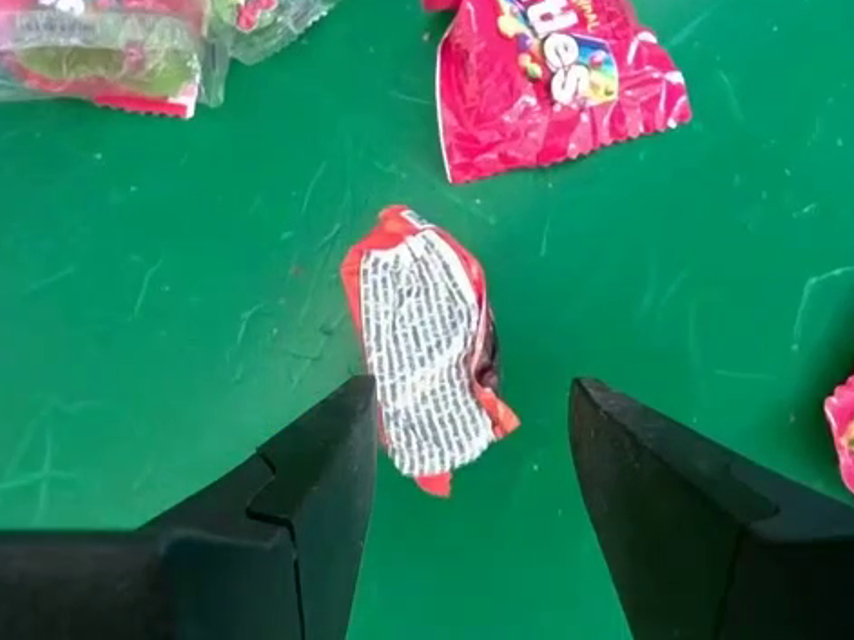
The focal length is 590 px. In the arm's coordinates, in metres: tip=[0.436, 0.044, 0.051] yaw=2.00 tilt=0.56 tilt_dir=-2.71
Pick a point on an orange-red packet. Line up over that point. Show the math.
Orange-red packet: pixel (421, 347)
Where the gripper would land: (477, 417)
Offset right in the picture ≈ -0.013 m
Offset up in the picture ≈ 0.016 m
Picture right, in the arm's axes = (cos(yaw), sin(yaw)) = (cos(2.00), sin(2.00)) = (-0.416, 0.909)
Picture up, in the arm's axes = (-sin(yaw), cos(yaw)) = (-0.909, -0.416)
Move = offset right × picture right + offset up × picture up = -0.013 × (-0.416, 0.909) + 0.016 × (-0.909, -0.416) = (-0.009, -0.018) m
New position = tip + move = (0.436, 0.044) + (-0.009, -0.018) = (0.427, 0.026) m
Length of the move = √((-0.009)² + (-0.018)²) = 0.02012 m
Lined up before the move (within 0.02 m)? 0.02012 ≥ 0.02, so no
